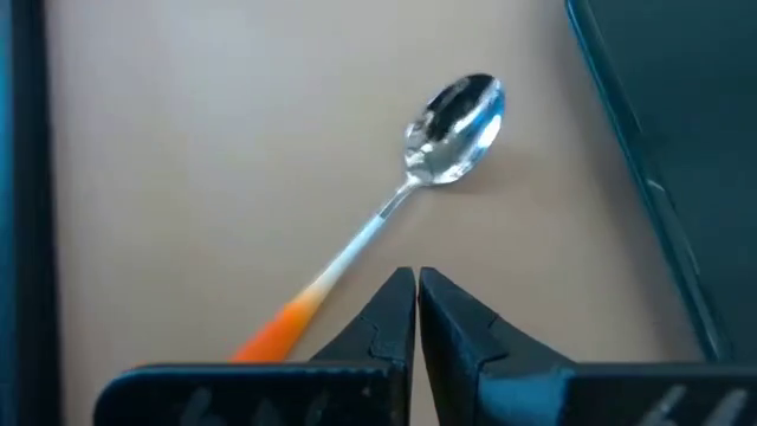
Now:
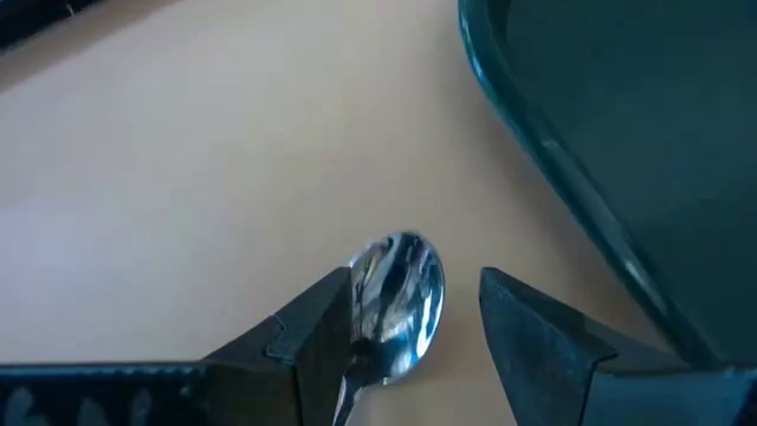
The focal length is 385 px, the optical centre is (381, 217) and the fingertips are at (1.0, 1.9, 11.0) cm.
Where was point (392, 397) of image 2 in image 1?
[439, 199]
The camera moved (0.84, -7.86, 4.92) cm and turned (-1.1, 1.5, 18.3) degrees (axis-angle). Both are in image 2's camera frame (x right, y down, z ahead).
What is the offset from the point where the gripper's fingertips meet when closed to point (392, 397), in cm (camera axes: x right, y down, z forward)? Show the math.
Same point in image 1: (439, 199)
Lens distortion: small
With the camera's turn undone = (439, 199) rotated by (1.1, -1.5, -18.3) degrees = (419, 176)
Shift in y = 176 - 397 = -221 px
Pixels from centre = 176 - 217 = -41 px
Depth = (focal length * move down - pixels from centre * move ahead) / shift = (385 * (-7.86) - (-41) * 4.92) / (-221) = (-3026.1 - (-201.72)) / (-221) = -2824.38 / (-221) = 12.8 cm
Right of the camera = (x - centre x) * depth / focal length = (392 - 381) * 12.8 / 385 = 0.4 cm
Down from the camera = (y - centre y) * depth / focal length = (397 - 217) * 12.8 / 385 = 6.0 cm
From the fingertips = (right, down, depth) - fingertips = (0.4, 6.0, 12.8) - (1.0, 1.9, 11.0) = (-0.6, 4.1, 1.8) cm
If I closed now, would that point be between the fingertips? no
